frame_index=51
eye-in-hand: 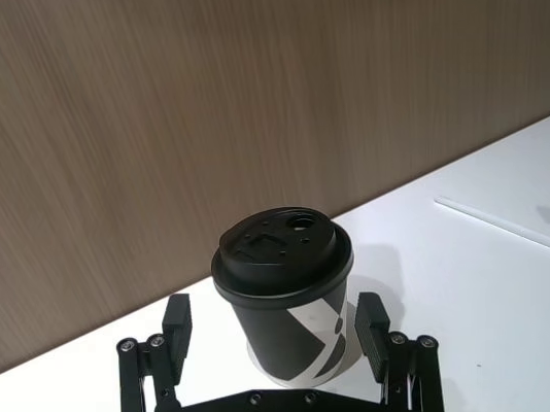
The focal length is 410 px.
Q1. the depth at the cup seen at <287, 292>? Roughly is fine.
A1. 8 inches

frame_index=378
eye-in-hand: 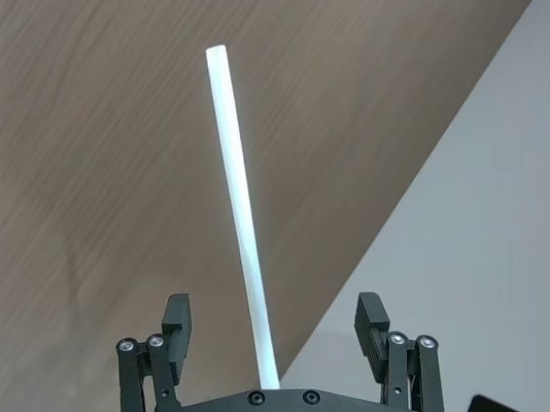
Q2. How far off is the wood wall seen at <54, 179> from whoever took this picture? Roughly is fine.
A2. 11 inches

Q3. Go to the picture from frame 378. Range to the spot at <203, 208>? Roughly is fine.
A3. 16 inches

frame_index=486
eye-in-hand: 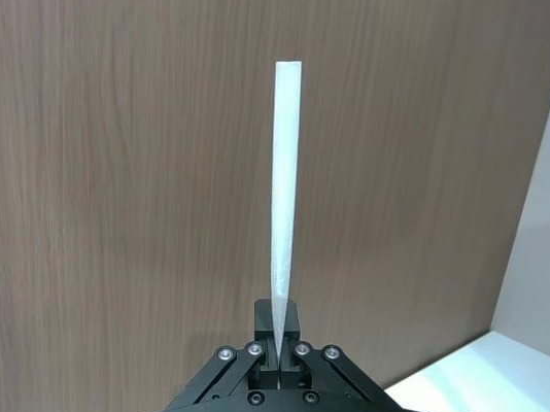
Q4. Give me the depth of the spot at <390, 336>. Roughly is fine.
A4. 20 inches

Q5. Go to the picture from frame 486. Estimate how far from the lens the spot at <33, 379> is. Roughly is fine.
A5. 9 inches

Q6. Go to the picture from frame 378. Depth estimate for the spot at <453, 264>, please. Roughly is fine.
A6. 29 inches

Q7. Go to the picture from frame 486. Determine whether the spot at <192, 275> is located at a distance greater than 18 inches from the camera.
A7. No

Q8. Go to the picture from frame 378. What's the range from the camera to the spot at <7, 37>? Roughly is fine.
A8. 9 inches

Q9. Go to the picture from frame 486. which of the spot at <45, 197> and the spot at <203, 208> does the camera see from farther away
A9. The spot at <203, 208>

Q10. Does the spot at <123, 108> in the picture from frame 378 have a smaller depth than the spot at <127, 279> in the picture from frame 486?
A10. No

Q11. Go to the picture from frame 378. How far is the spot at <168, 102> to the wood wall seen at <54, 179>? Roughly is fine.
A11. 4 inches

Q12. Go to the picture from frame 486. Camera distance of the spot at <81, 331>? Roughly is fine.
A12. 10 inches

